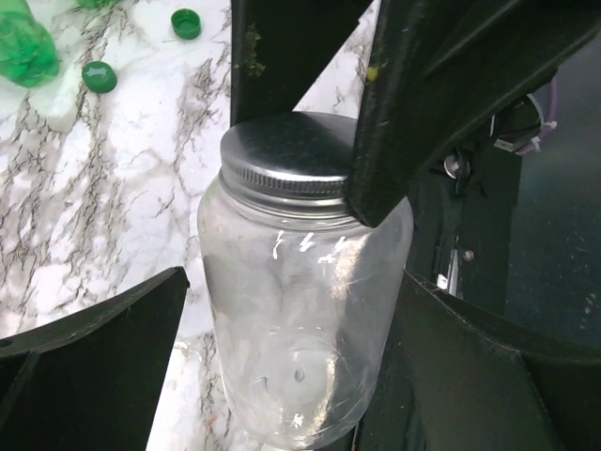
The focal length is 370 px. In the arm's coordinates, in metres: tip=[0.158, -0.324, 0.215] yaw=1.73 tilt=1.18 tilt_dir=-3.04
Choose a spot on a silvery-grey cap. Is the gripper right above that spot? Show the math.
Silvery-grey cap: at (286, 162)
Going straight down, the gripper lands at: (287, 276)
Offset right in the picture: about -0.007 m
Offset up in the picture: about 0.017 m
Picture right, in the arm's axes = (cos(yaw), sin(yaw)) = (cos(1.73), sin(1.73)) = (-0.159, 0.987)
Picture up, in the arm's axes = (-sin(yaw), cos(yaw)) = (-0.987, -0.159)
Move = offset right * picture right + offset up * picture up = -0.007 * (-0.159, 0.987) + 0.017 * (-0.987, -0.159) = (-0.016, -0.010) m
Target = tip + move = (0.158, -0.324) + (-0.016, -0.010) = (0.142, -0.334) m
Length of the move = sqrt((-0.016)^2 + (-0.010)^2) = 0.019 m
Lined up (within 0.02 m)? 0.019 < 0.02, so yes
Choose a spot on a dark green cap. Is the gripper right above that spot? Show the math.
Dark green cap: at (99, 75)
Going straight down, the gripper lands at: (287, 276)
Offset right in the picture: about -0.172 m
Offset up in the picture: about 0.224 m
Picture right, in the arm's axes = (cos(yaw), sin(yaw)) = (cos(1.73), sin(1.73)) = (-0.159, 0.987)
Picture up, in the arm's axes = (-sin(yaw), cos(yaw)) = (-0.987, -0.159)
Move = offset right * picture right + offset up * picture up = -0.172 * (-0.159, 0.987) + 0.224 * (-0.987, -0.159) = (-0.194, -0.205) m
Target = tip + move = (0.158, -0.324) + (-0.194, -0.205) = (-0.036, -0.529) m
Length of the move = sqrt((-0.194)^2 + (-0.205)^2) = 0.282 m
Lined up (within 0.02 m)? 0.282 >= 0.02, so no
